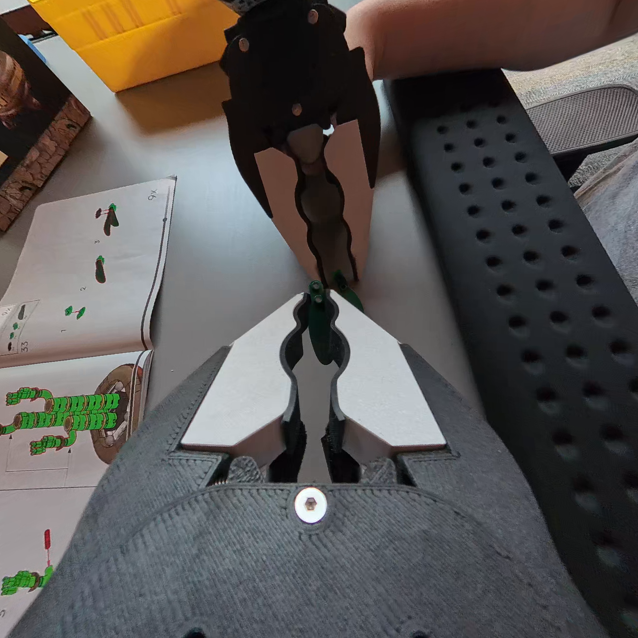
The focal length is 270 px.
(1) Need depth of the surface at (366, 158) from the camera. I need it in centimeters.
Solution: 17.1 cm
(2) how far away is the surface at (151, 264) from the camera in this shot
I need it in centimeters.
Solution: 25.4 cm
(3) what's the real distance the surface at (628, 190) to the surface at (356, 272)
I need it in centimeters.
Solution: 22.7 cm
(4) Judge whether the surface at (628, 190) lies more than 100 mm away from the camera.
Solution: yes
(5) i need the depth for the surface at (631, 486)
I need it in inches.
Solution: 5.1 in
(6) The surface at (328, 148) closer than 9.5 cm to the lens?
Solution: no
